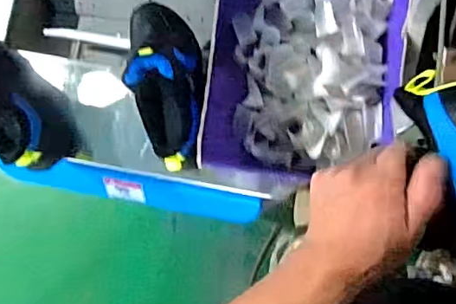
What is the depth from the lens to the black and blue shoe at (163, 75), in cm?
73.3
